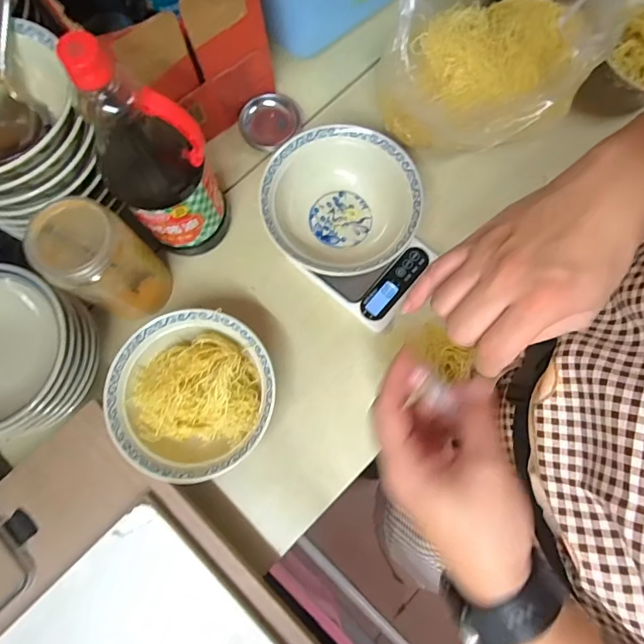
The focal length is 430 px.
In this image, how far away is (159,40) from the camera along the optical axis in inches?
18.66

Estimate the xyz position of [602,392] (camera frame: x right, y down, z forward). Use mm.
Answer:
(173, 43, 268)

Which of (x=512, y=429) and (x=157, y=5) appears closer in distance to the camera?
(x=512, y=429)

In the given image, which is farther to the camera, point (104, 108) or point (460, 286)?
point (104, 108)

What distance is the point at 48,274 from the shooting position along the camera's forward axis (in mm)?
427

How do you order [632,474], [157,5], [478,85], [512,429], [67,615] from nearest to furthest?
[632,474] < [512,429] < [67,615] < [478,85] < [157,5]

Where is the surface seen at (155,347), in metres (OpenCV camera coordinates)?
(-0.199, 0.031, 0.520)

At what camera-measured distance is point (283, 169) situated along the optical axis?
52.1 centimetres

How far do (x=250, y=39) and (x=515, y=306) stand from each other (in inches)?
20.01

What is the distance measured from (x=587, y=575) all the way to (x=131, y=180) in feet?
1.609

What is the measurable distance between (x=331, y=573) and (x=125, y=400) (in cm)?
95.4

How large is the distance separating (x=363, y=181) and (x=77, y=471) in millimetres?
469

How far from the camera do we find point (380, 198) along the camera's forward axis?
0.544 metres

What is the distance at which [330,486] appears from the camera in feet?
1.797

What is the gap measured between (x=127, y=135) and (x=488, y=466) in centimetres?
40.1

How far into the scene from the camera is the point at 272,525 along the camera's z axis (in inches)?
20.58

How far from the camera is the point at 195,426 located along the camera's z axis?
1.650ft

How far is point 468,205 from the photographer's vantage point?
2.053 ft

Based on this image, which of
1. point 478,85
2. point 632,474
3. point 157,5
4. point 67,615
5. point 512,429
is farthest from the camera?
point 157,5

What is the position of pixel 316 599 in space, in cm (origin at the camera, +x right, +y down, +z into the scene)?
(-1.3, 72.9, 114.1)

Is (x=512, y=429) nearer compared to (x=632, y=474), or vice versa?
(x=632, y=474)

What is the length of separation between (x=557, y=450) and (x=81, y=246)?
0.448 m

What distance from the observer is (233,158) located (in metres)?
0.633
